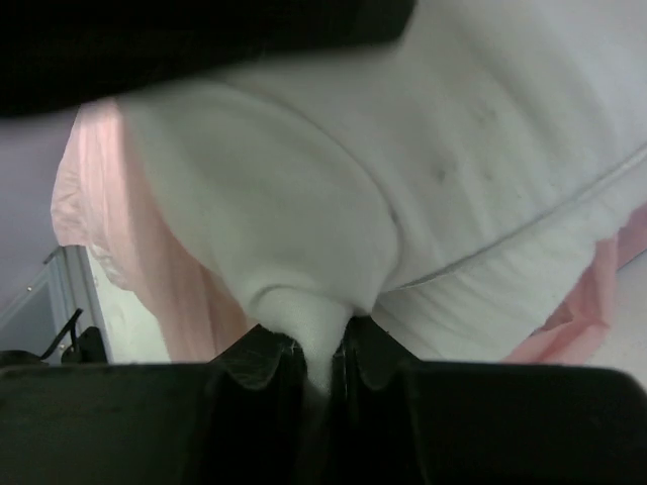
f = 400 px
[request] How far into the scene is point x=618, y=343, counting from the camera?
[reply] 262 mm
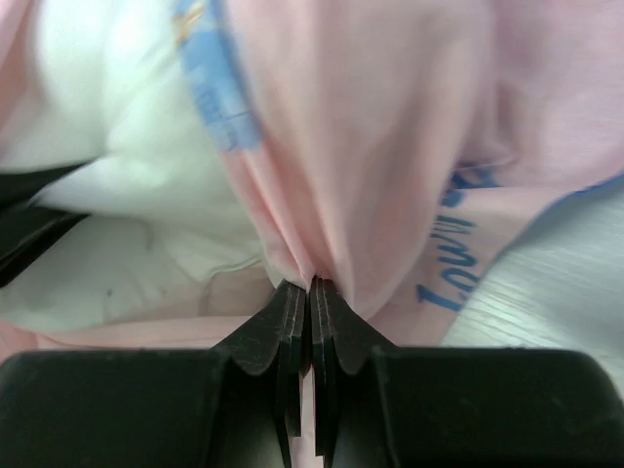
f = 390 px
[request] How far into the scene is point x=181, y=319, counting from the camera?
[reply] 207 mm
